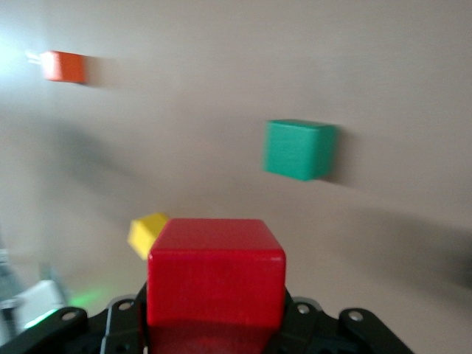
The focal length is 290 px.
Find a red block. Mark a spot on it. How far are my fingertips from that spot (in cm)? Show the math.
Where the fingertips would meet: at (219, 282), depth ≈ 16.4 cm
Red block: at (217, 269), depth ≈ 10.0 cm
Forward = object depth - fingertip depth = 10.0 - 16.4 = -6.4 cm
Right of the fingertips ≈ 0.4 cm
Down from the fingertips ≈ -2.8 cm
Distance = √(forward² + right² + down²) = √((-6.4)² + 0.4² + (-2.8)²) = 7.0 cm
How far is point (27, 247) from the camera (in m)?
0.998
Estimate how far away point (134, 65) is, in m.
0.447
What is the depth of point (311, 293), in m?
0.322
